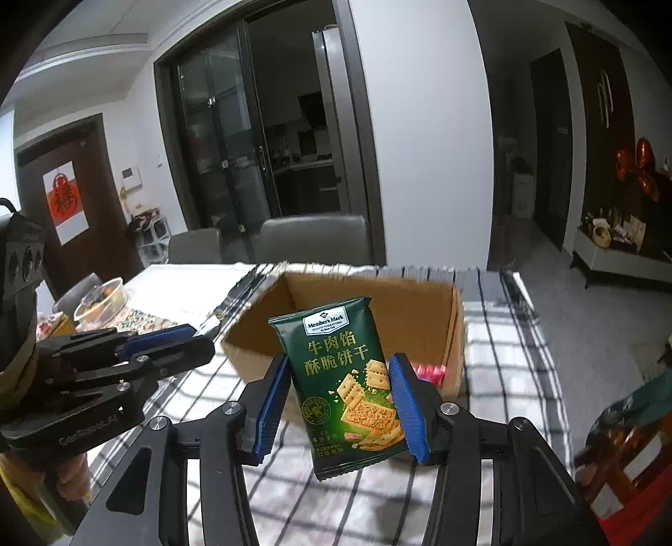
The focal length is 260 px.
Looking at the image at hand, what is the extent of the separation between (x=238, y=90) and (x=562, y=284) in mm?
2747

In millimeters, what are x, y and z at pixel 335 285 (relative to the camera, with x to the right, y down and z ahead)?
(-5, -5, 332)

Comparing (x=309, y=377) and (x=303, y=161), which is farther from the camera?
(x=303, y=161)

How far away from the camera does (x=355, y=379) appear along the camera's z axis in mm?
112

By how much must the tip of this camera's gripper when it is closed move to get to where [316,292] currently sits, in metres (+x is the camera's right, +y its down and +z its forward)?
(-0.033, -0.032, 0.222)

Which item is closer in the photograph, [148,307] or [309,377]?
[309,377]

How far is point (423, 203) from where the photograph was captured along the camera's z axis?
4.073 ft

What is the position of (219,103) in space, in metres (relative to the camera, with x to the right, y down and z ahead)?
(-0.821, -1.268, 1.281)

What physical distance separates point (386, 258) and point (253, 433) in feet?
4.857

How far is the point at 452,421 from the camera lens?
0.070 m

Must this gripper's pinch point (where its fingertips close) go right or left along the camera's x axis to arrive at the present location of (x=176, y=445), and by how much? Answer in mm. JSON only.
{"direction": "left", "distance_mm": 55}

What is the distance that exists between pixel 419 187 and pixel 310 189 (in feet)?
8.146

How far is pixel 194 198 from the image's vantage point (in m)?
1.800

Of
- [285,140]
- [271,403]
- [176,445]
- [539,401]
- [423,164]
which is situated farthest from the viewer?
[285,140]

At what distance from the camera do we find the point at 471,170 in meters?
1.054

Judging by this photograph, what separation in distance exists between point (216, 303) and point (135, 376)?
57.8 centimetres

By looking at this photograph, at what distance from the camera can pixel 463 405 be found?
0.294 meters

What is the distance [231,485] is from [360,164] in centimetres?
146.1

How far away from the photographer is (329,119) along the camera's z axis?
4.396ft

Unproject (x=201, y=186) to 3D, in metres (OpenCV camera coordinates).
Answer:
(-1.096, -0.812, 1.722)

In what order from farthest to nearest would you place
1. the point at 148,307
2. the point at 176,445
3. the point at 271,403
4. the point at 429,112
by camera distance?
1. the point at 429,112
2. the point at 148,307
3. the point at 271,403
4. the point at 176,445

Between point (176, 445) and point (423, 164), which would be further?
point (423, 164)

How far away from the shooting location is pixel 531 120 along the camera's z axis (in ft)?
6.437

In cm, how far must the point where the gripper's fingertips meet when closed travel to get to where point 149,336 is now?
12.5

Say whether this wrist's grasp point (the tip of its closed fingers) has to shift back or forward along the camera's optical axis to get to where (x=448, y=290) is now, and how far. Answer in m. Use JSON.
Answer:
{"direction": "forward", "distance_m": 0.146}

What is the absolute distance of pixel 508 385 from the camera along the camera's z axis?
29.9 cm

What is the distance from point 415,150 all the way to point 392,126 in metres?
0.163
